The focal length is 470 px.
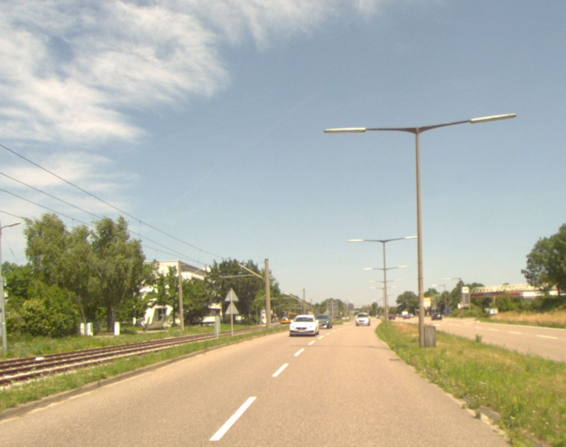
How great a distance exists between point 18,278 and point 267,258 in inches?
1846

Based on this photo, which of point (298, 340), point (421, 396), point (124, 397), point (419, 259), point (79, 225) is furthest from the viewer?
point (79, 225)

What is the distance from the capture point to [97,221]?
166ft

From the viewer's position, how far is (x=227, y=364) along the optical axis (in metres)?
15.3

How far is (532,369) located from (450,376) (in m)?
2.30

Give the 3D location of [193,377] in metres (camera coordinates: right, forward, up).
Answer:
(-2.37, 12.48, -4.18)

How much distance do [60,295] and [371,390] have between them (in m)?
34.5

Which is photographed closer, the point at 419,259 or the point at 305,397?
the point at 305,397

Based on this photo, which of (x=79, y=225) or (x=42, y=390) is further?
(x=79, y=225)

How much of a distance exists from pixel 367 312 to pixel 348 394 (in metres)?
59.3

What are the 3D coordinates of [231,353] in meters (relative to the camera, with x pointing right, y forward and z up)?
(-2.05, 19.30, -5.46)

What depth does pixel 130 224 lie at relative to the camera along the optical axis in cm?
5329

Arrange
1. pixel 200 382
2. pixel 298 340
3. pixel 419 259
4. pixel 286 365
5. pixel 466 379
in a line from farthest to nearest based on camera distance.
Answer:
pixel 298 340, pixel 419 259, pixel 286 365, pixel 200 382, pixel 466 379

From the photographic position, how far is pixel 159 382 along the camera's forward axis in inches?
465

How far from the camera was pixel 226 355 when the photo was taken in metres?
18.4

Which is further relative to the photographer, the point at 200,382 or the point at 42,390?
the point at 200,382

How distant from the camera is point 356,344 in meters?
23.1

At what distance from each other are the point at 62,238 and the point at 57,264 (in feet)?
10.3

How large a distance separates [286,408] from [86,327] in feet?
133

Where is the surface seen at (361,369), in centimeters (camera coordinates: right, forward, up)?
(237, 1319, -430)

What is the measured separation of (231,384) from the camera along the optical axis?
437 inches

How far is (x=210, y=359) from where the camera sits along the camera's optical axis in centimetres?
1713

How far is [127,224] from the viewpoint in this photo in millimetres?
53824
